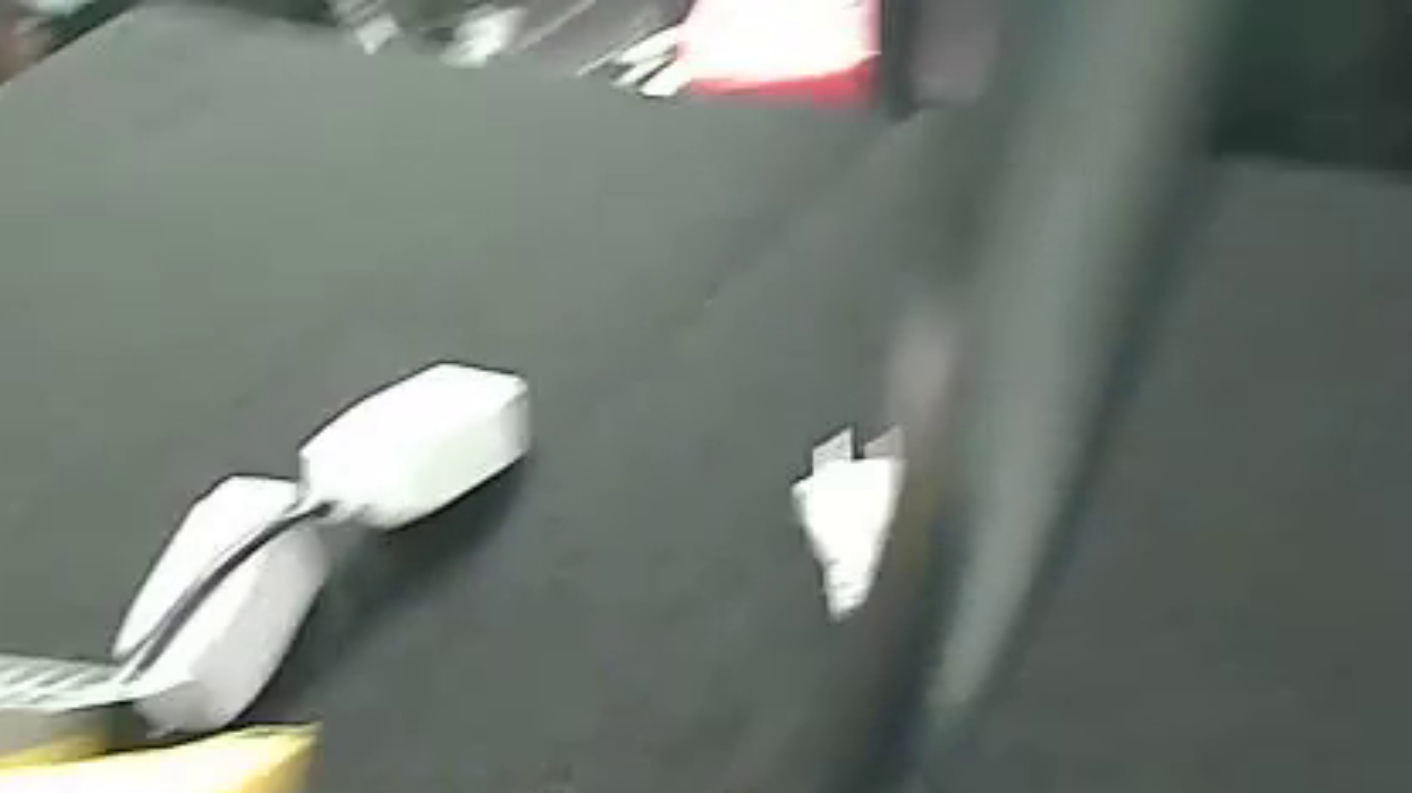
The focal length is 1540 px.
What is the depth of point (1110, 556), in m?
0.317
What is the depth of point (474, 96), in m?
0.549
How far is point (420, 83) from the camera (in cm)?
56.4
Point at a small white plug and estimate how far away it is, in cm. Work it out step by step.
Pixel: (423, 444)
Edges: (315, 498), (525, 393)
Span in the image = sqrt((525 - 315)^2 + (498 - 393)^2) = 235 px
Real span ≈ 5.9 cm
Depth = focal length * real span / span in the image = 1540 * 5.9 / 235 = 38.7 cm
